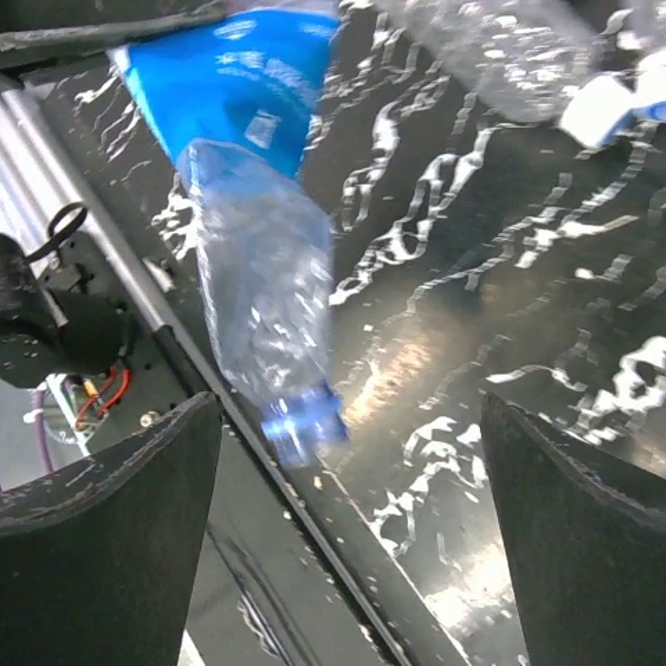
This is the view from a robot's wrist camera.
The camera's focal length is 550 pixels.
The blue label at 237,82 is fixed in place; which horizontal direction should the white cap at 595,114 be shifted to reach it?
left
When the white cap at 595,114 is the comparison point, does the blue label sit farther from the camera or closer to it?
closer
